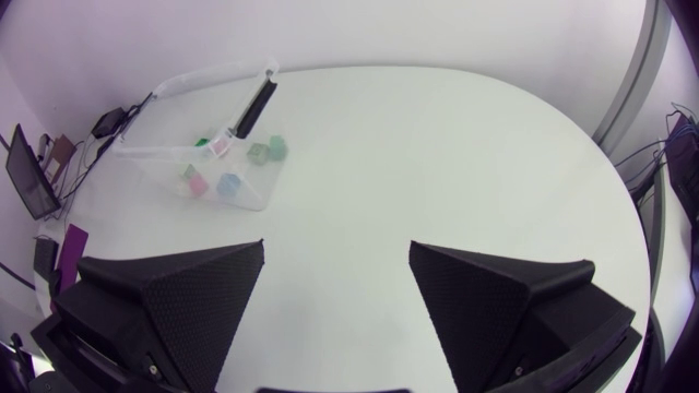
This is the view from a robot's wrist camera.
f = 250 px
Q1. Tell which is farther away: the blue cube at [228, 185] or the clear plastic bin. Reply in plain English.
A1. The clear plastic bin is the more distant one.

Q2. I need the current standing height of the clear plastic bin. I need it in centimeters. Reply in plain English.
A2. I'd say 17.8 centimeters.

